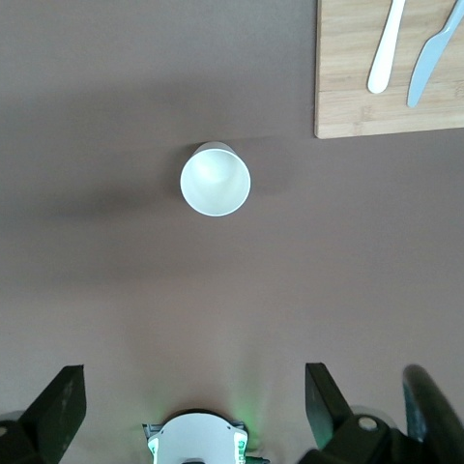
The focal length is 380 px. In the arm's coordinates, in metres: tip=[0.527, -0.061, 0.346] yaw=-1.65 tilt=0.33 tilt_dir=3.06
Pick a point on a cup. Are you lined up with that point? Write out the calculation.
Cup: at (216, 183)
Where the gripper would land: (208, 162)
Offset right in the picture ≈ 0.009 m
Offset up in the picture ≈ -0.024 m
Picture right, in the arm's axes = (cos(yaw), sin(yaw)) = (cos(-1.65), sin(-1.65)) = (-0.079, -0.997)
Picture up, in the arm's axes = (-sin(yaw), cos(yaw)) = (0.997, -0.079)
Move = offset right · picture right + offset up · picture up = 0.009 · (-0.079, -0.997) + (-0.024) · (0.997, -0.079) = (-0.025, -0.007) m
New position = tip + move = (0.527, -0.061) + (-0.025, -0.007) = (0.502, -0.068) m
Distance to move = √((-0.025)² + (-0.007)²) = 0.026 m
Lined up (within 0.02 m)? 0.026 ≥ 0.02, so no
